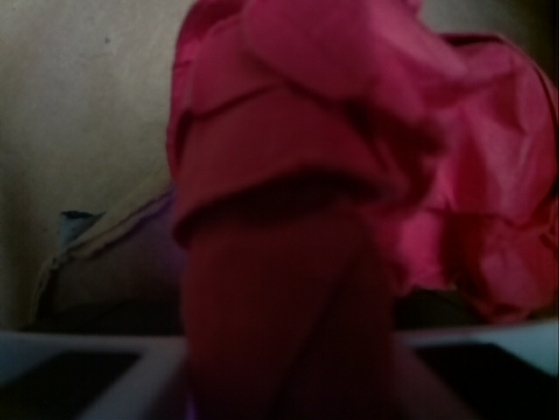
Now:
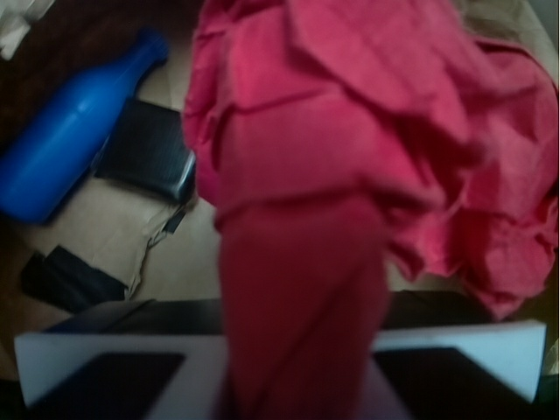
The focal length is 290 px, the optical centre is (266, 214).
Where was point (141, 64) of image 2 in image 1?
out of view
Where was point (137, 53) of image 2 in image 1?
out of view
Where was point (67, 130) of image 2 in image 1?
out of view
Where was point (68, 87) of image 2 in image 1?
out of view
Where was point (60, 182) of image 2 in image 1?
out of view
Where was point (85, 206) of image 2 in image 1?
out of view
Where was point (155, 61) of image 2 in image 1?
out of view
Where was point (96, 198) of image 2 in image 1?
out of view
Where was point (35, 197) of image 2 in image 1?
out of view
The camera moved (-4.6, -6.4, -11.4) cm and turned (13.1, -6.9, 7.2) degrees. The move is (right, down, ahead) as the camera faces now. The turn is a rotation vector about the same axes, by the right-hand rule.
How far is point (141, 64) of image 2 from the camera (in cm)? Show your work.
Same point in image 1: out of view, so can't triangulate
Depth by eye ≈ 15.0 cm
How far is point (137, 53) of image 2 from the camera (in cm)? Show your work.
Same point in image 1: out of view, so can't triangulate
Depth by eye ≈ 14.9 cm
